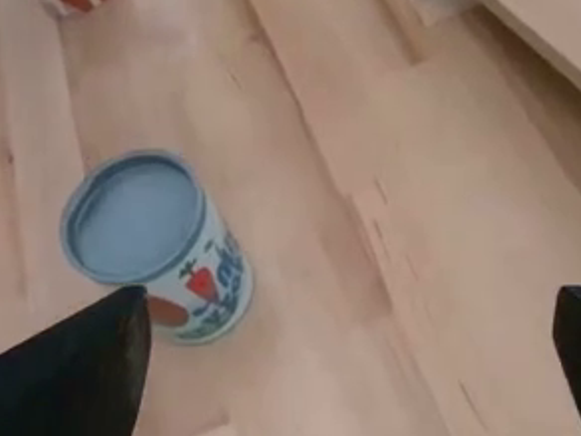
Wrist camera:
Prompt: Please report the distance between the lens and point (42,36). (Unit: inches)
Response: 18.7 in

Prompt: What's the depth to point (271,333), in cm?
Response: 32.8 cm

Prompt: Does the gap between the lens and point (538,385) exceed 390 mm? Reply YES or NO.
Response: NO

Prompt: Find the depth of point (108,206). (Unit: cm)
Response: 28.9 cm

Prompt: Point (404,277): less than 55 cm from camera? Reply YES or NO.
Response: YES

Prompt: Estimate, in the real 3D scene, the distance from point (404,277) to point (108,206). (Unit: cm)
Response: 14.8 cm

